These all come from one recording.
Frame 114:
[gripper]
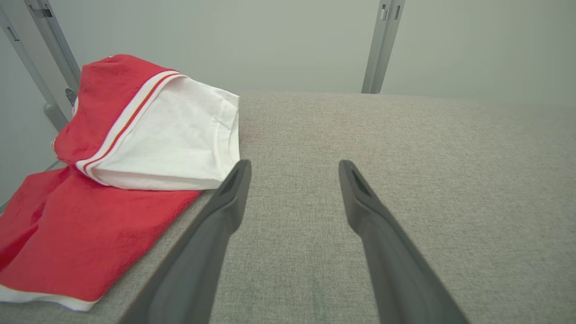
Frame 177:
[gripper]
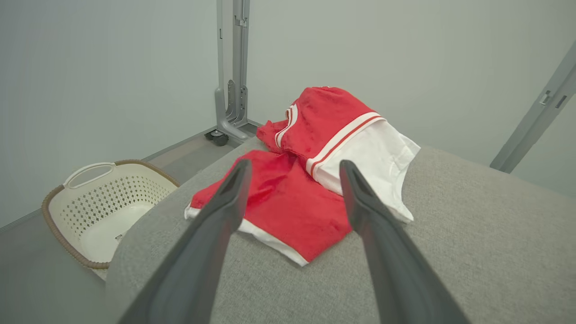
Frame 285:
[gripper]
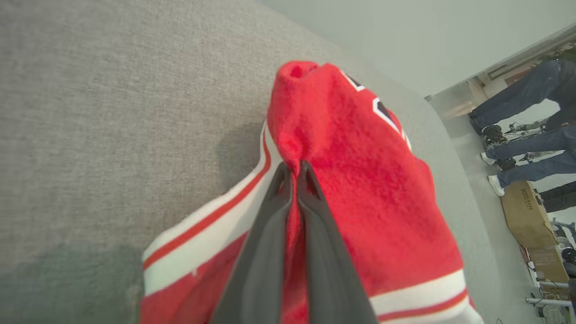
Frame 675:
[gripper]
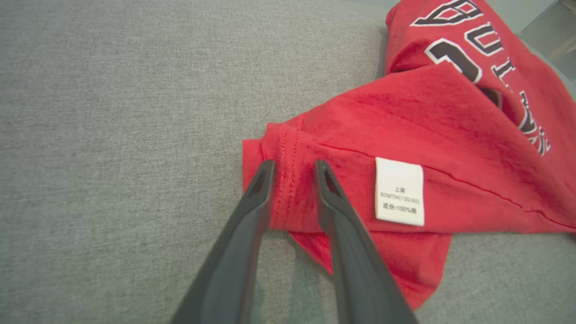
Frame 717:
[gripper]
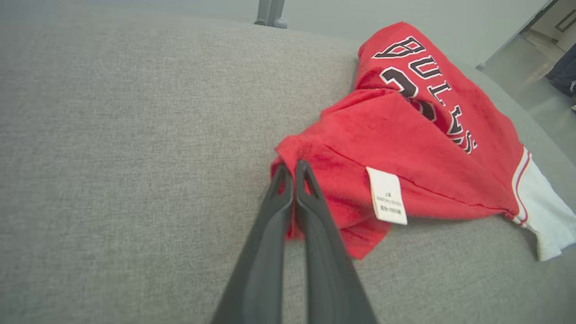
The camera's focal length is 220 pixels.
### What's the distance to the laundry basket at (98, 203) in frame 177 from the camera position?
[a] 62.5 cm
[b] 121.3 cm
[a]

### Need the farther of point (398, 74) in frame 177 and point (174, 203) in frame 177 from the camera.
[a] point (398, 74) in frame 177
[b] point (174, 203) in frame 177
[a]

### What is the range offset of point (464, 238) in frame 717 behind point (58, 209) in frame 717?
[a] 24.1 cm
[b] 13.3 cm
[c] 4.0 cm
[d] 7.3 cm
[d]

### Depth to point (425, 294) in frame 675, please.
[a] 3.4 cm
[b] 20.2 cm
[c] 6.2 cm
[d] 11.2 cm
[d]

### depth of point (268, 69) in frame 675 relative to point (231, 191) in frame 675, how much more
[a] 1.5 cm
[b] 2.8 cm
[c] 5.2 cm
[c]

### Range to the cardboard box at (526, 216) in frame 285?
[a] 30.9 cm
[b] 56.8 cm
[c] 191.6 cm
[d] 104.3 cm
[c]

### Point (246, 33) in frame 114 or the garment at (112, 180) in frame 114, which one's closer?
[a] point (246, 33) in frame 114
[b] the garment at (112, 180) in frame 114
[b]

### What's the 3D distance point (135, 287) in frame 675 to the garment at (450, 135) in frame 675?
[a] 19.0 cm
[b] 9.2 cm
[a]

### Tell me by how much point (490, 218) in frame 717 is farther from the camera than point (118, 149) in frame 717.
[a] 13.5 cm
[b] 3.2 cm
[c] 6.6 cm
[c]

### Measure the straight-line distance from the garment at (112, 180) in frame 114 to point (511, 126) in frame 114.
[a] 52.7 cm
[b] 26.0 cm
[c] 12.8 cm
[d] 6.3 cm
[a]

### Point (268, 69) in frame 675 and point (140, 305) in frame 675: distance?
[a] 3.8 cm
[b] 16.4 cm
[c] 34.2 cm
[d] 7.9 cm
[b]

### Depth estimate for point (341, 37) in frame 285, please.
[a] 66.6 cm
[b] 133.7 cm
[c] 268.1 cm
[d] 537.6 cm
[a]

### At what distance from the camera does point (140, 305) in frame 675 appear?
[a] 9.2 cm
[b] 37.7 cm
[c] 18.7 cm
[a]

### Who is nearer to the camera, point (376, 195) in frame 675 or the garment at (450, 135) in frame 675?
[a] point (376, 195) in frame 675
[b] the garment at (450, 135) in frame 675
[a]

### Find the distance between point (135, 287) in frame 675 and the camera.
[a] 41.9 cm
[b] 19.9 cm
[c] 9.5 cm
[c]

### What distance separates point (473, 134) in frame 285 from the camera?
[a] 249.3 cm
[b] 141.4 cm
[a]

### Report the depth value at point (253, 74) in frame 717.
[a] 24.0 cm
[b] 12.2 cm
[a]

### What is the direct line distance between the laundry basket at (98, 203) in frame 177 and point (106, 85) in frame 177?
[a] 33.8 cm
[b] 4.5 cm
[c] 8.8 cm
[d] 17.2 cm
[a]

